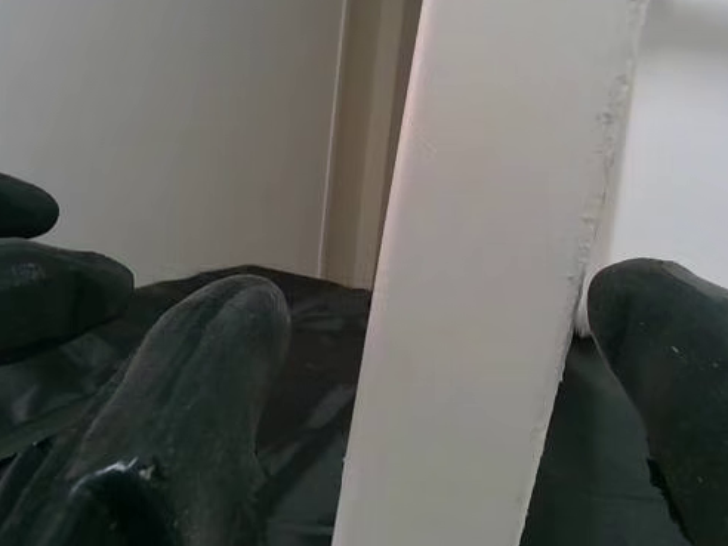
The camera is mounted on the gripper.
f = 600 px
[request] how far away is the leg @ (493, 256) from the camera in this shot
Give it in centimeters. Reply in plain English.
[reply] Along the camera's viewing axis, the leg @ (493, 256) is 10 centimeters out.
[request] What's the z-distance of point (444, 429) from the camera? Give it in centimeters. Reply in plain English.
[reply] Point (444, 429) sits 11 centimeters from the camera.
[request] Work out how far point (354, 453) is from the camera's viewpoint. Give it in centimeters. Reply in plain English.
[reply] From the lens, point (354, 453) is about 11 centimeters away.
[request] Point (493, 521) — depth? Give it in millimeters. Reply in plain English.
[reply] Looking through the camera, point (493, 521) is about 110 millimeters away.
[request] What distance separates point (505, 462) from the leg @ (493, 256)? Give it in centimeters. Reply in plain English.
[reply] Measured point to point, point (505, 462) and the leg @ (493, 256) are 4 centimeters apart.
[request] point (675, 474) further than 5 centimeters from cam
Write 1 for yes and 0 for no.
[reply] 1
